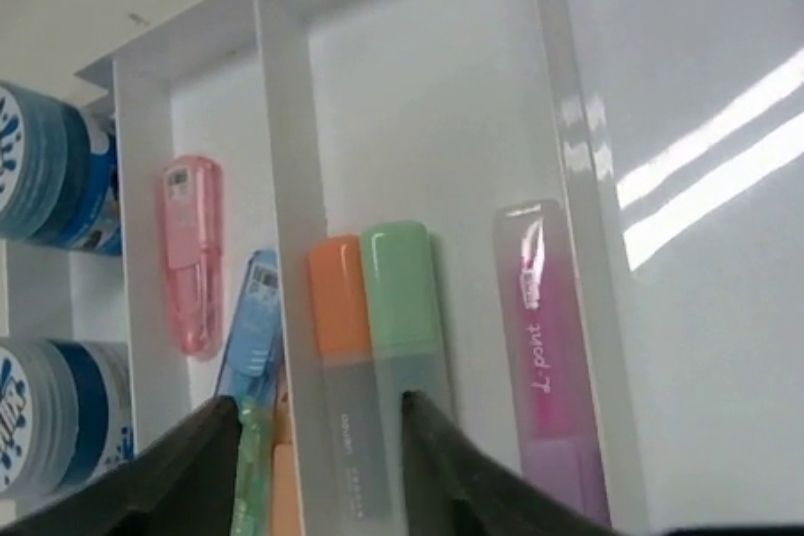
Q1. After turning the image a quarter turn counterclockwise, would the blue highlighter @ (x=249, y=333) sit above or below the translucent purple highlighter @ (x=541, y=333)?
A1. Below.

Q2. Counting pixel rows from the top of the image, which of the pink highlighter @ (x=191, y=251) or the translucent purple highlighter @ (x=541, y=333) has the lower row index?
A2. The pink highlighter.

Q3. If the picture were mirrored horizontally, on which side of the mint green highlighter @ (x=399, y=305) would the pink highlighter @ (x=191, y=251) show up, right or left?
A3. Right.

Q4. Within the frame, could more equal-width items be lined up side by side to the left of the blue highlighter @ (x=249, y=333) than to its right?
A4. No.

